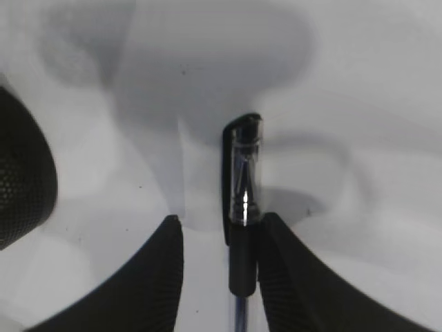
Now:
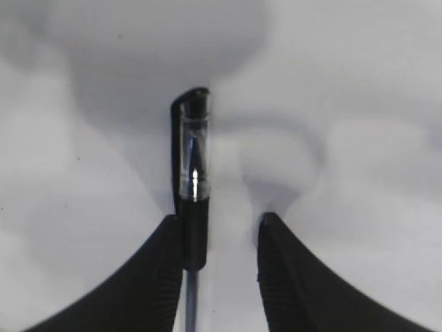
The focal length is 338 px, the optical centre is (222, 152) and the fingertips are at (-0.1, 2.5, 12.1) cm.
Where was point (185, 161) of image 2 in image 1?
[235, 184]
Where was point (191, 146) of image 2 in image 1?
[241, 169]
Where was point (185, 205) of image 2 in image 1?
[234, 229]
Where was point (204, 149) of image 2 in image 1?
[255, 173]
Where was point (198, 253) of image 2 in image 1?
[247, 279]
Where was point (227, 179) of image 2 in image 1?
[277, 205]
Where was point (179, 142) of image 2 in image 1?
[230, 167]
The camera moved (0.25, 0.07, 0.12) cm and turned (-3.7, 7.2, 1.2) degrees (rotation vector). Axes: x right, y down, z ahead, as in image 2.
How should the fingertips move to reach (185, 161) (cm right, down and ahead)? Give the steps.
In image 1: (235, 184)
Lens distortion: small
With the camera's turn undone = (235, 184) rotated by (3.7, -7.2, -1.2) degrees = (193, 162)
Shift in x = 193 - 185 = 8 px, too small to triangulate
Depth by eye: about 10.3 cm
Right of the camera = (x - centre x) * depth / focal length = (185 - 222) * 10.3 / 338 = -1.1 cm
Down from the camera = (y - centre y) * depth / focal length = (161 - 152) * 10.3 / 338 = 0.3 cm
From the fingertips = (right, down, depth) - fingertips = (-1.1, 0.3, 10.3) - (-0.1, 2.5, 12.1) = (-1.0, -2.2, -1.8) cm
Between the fingers? no
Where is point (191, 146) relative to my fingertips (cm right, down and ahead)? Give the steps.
In image 1: (241, 169)
Lens distortion: small
With the camera's turn undone = (241, 169) rotated by (3.7, -7.2, -1.2) degrees = (199, 147)
Shift in x = 199 - 191 = 8 px, too small to triangulate
Depth by eye: about 10.2 cm
Right of the camera = (x - centre x) * depth / focal length = (191 - 222) * 10.2 / 338 = -0.9 cm
Down from the camera = (y - centre y) * depth / focal length = (146 - 152) * 10.2 / 338 = -0.2 cm
From the fingertips = (right, down, depth) - fingertips = (-0.9, -0.2, 10.2) - (-0.1, 2.5, 12.1) = (-0.8, -2.7, -1.9) cm
Between the fingers? no
